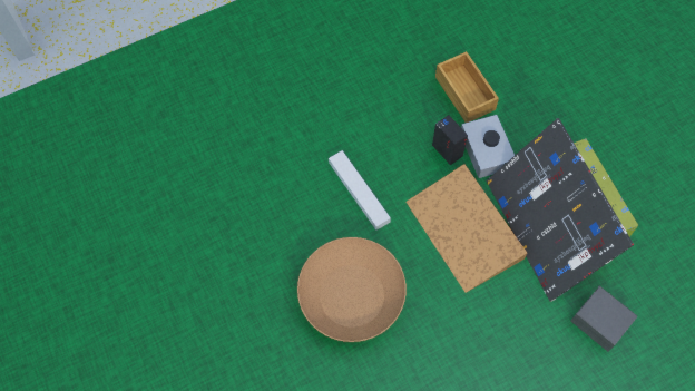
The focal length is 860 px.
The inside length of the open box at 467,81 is 2.7in.
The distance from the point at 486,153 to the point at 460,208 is 2.9in.
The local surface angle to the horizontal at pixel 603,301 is 0 degrees.
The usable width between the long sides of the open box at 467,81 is 1.4in.
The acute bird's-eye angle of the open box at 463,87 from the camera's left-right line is 63 degrees.
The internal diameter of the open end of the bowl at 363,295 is 4.4in.
